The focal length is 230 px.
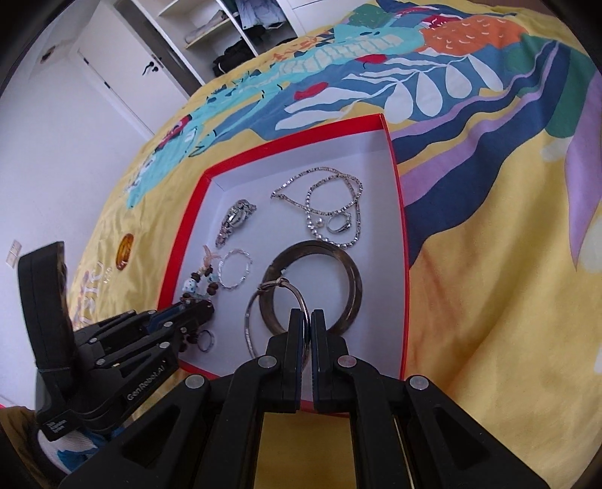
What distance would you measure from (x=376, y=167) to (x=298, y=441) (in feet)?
0.688

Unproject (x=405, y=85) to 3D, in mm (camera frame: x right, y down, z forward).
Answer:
(127, -220, 217)

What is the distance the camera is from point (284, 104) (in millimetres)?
319

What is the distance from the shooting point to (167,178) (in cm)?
38.1

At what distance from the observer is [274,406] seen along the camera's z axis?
2.53 inches

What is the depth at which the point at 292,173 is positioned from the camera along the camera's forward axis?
220mm

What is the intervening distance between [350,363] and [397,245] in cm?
9.0

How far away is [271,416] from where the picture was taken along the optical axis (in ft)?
0.413

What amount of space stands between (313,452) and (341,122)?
0.242 metres

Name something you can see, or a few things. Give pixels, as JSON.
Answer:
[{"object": "dark wide bangle", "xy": [354, 278]}, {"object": "thin silver bangle", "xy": [250, 320]}, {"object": "small ring", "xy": [206, 340]}]

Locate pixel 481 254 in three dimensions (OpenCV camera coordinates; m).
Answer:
(0.103, -0.001, 0.108)

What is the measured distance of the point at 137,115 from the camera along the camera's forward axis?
1525 mm

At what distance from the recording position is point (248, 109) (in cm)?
37.6

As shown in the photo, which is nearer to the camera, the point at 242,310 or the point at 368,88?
the point at 242,310

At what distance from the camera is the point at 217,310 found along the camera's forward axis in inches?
7.48

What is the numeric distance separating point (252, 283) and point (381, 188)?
128 millimetres

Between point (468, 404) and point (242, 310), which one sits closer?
point (468, 404)
